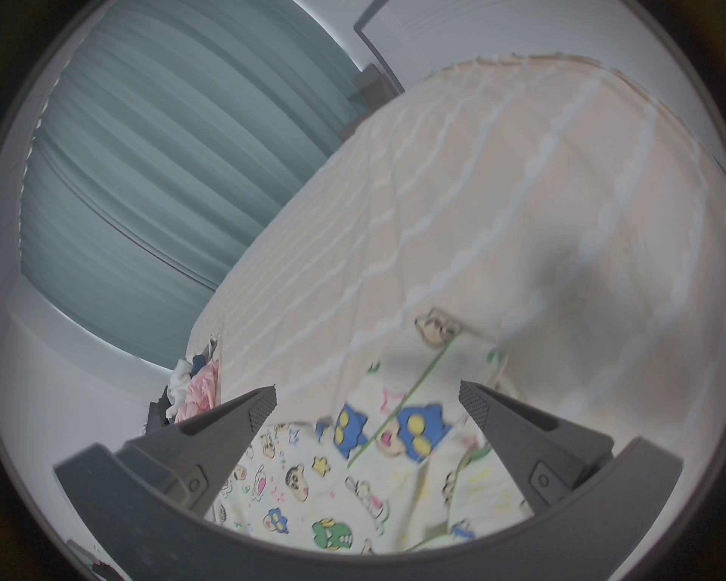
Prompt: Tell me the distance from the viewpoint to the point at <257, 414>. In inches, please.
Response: About 2.8 in.

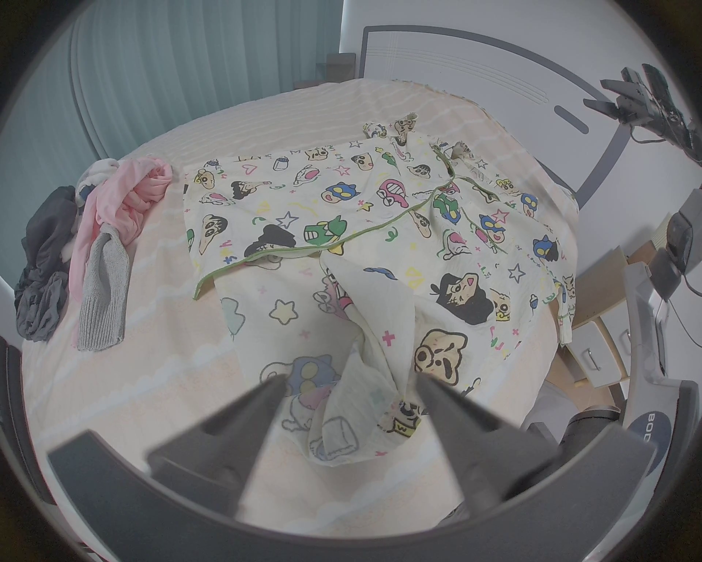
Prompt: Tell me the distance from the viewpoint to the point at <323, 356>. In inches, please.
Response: About 5.4 in.

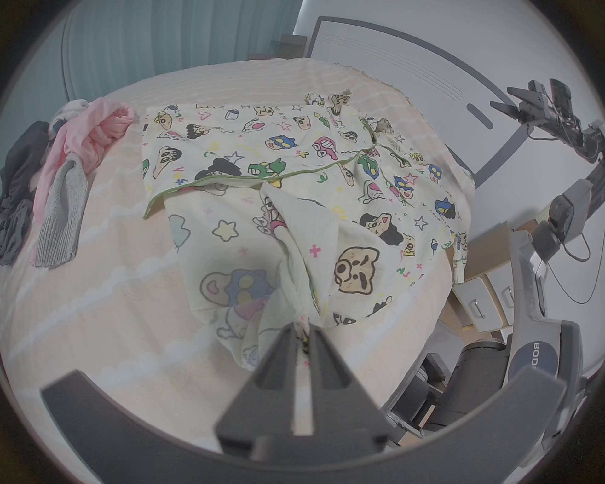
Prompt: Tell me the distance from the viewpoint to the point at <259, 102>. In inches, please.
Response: About 12.1 in.

